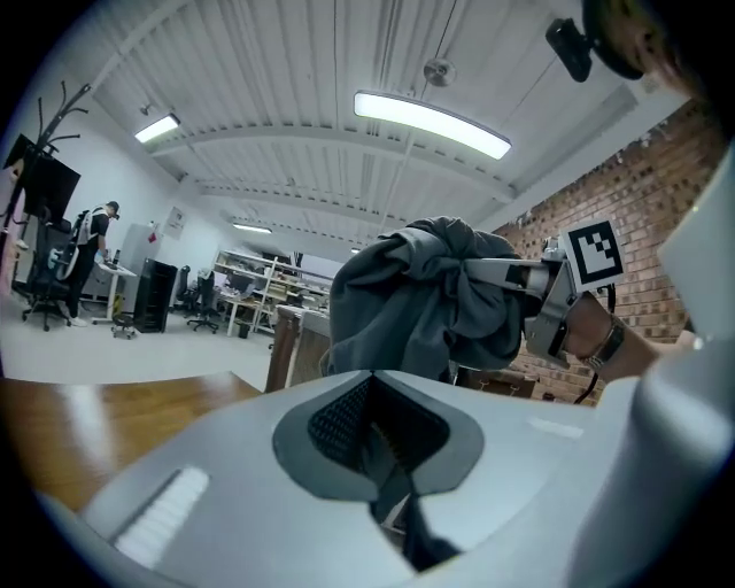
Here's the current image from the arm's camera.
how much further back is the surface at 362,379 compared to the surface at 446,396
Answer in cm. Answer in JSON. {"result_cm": 2.3}
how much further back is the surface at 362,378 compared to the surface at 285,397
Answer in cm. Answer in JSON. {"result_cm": 2.6}
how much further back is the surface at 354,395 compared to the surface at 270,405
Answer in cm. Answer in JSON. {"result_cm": 2.4}
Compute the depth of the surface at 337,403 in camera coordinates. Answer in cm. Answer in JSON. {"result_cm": 7.1}
